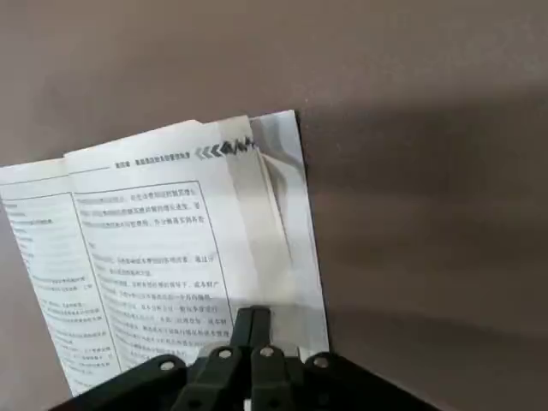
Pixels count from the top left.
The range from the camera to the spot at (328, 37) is 12 centimetres.
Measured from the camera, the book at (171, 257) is 17 centimetres away.
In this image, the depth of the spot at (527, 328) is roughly 10 centimetres.
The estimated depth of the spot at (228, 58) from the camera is 14 centimetres.
